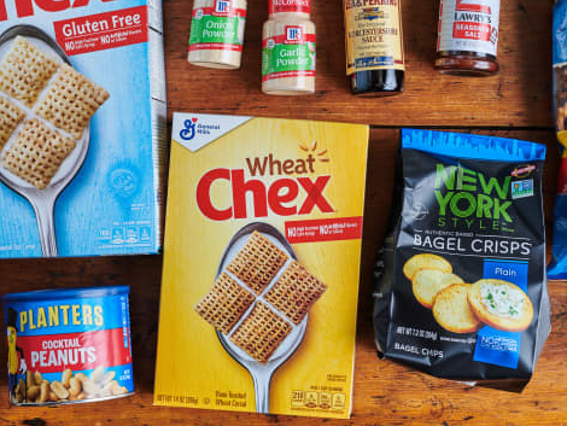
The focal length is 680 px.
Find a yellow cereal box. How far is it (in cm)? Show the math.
Position in the image: (261, 266)
Edges: (251, 410), (270, 118)
Apparent size = √((270 − 251)² + (410 − 118)²) = 293 px
Physical size ≈ 24.1 cm
Depth = focal length × physical size / apparent size = 680 × 24.1 / 293 = 55.9 cm
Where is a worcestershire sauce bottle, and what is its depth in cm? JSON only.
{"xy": [370, 4], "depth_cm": 54.0}
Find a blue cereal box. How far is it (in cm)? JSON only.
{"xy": [39, 75], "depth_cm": 54.0}
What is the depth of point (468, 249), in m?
0.543
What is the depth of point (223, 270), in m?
0.559
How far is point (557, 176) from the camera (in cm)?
57.8
